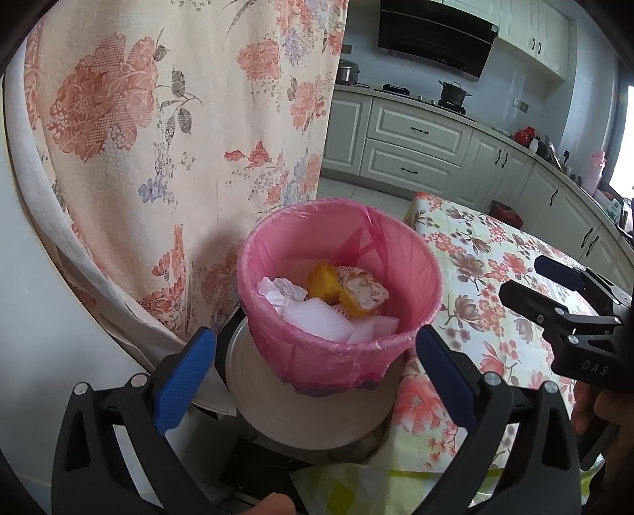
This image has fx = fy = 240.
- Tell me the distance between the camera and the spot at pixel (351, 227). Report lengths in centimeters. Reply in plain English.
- In this image, the depth of the spot at pixel (351, 227) is roughly 36.3 cm.
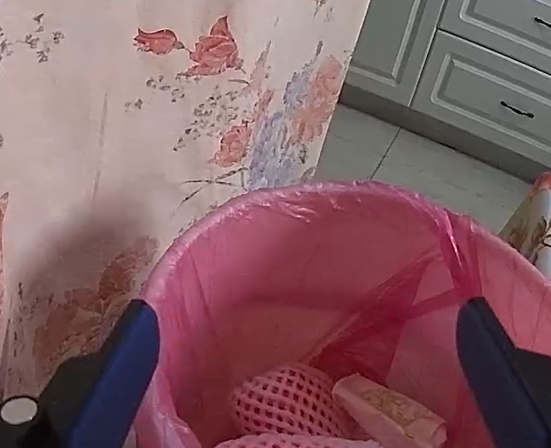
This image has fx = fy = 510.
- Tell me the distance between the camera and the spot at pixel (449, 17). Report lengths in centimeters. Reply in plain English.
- In this image, the depth of the spot at pixel (449, 17) is roughly 154.4 cm.
